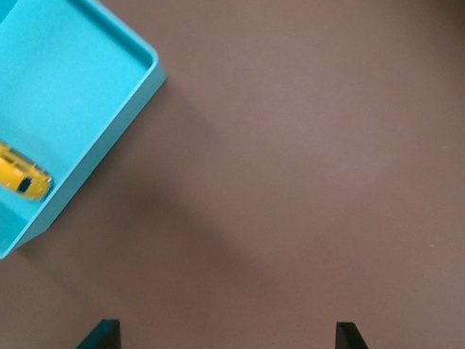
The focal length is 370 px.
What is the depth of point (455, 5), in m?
0.500
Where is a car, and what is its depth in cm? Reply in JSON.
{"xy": [12, 169], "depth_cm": 48.4}
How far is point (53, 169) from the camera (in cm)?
52.4
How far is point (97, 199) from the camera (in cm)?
53.1
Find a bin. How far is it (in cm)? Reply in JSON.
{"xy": [43, 74], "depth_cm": 50.8}
